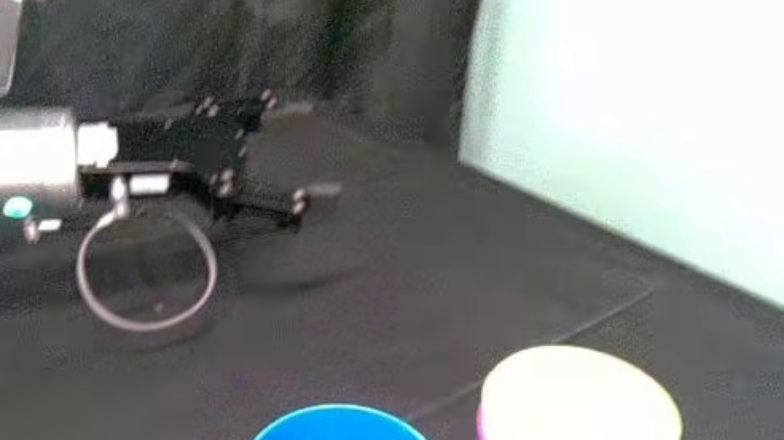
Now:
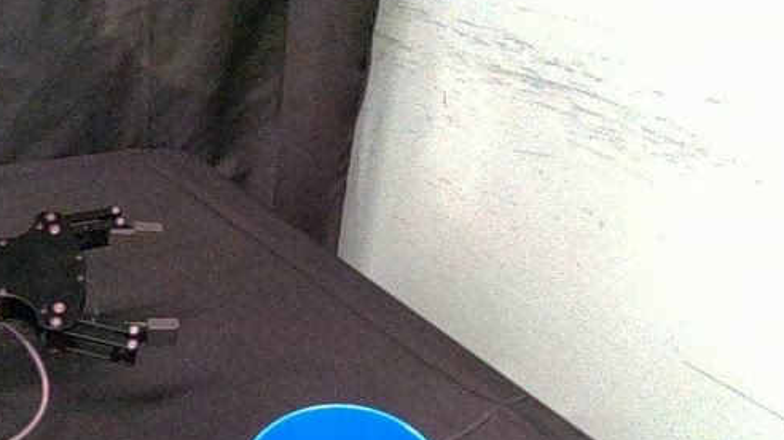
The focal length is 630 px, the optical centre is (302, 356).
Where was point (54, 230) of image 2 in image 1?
[213, 112]
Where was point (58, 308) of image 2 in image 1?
[226, 175]
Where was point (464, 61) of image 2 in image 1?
out of view
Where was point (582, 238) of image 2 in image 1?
[732, 126]
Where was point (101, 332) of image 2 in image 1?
[266, 198]
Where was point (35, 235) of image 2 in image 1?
[195, 118]
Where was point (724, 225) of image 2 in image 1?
out of view
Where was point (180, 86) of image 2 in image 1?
[291, 23]
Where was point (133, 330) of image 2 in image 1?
[297, 195]
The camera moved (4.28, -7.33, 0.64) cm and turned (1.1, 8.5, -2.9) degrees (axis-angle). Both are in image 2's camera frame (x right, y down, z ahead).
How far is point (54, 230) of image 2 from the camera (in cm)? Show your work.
In image 1: (213, 112)
Lens distortion: small
Without the rotation = (213, 112) rotated by (-1.1, -8.5, 2.9) degrees = (129, 112)
Disparity in y = 112 - 230 = -118 px
Pixels from centre = 112 - 356 = -244 px
Depth = (focal length · move down - pixels from centre · move ahead) / disparity = (630 · (-7.33) - (-244) · 0.64) / (-118) = (-4617.9 - (-156.16)) / (-118) = -4461.74 / (-118) = 37.8 cm
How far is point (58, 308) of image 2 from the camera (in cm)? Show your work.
In image 1: (226, 175)
Lens distortion: small
Without the rotation = (226, 175) rotated by (-1.1, -8.5, 2.9) degrees = (139, 177)
Disparity in y = 177 - 308 = -131 px
Pixels from centre = 177 - 356 = -179 px
Depth = (focal length · move down - pixels from centre · move ahead) / disparity = (630 · (-7.33) - (-179) · 0.64) / (-131) = (-4617.9 - (-114.56)) / (-131) = -4503.34 / (-131) = 34.4 cm
